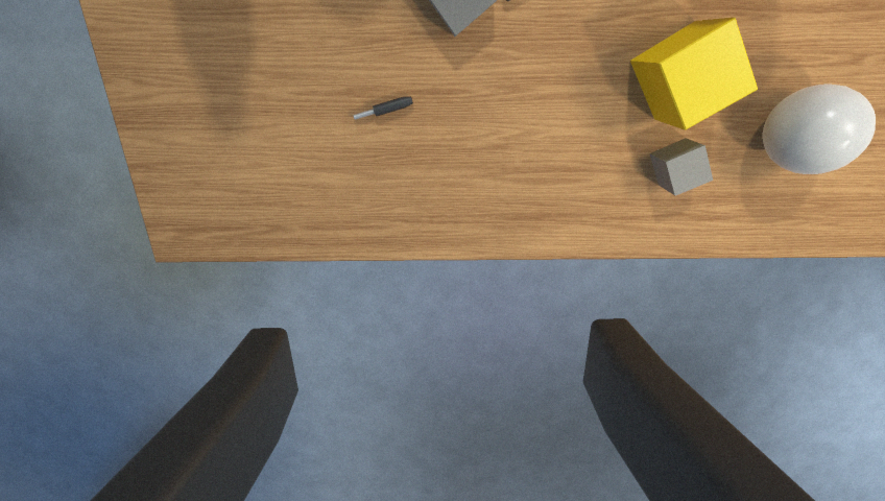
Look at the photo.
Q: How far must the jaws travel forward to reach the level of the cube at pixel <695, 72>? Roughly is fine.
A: Approximately 0.24 metres.
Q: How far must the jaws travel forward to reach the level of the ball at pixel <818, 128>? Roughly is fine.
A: Approximately 0.23 metres.
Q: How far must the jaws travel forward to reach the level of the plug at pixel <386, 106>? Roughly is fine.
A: Approximately 0.29 metres.
